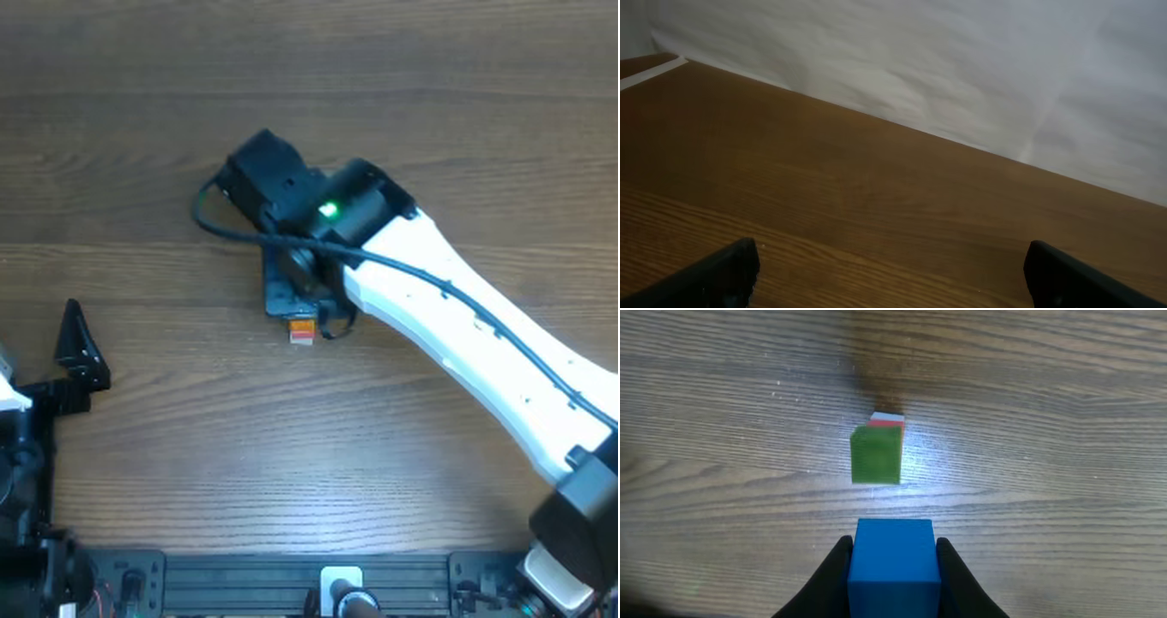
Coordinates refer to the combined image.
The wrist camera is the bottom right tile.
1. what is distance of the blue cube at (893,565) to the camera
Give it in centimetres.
around 8.0 centimetres
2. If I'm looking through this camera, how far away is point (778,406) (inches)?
around 9.5 inches
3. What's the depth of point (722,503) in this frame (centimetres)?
around 27.6 centimetres
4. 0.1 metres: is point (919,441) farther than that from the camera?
yes
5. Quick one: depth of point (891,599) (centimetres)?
around 7.8 centimetres
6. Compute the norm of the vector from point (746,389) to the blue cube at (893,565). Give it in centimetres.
around 22.2 centimetres
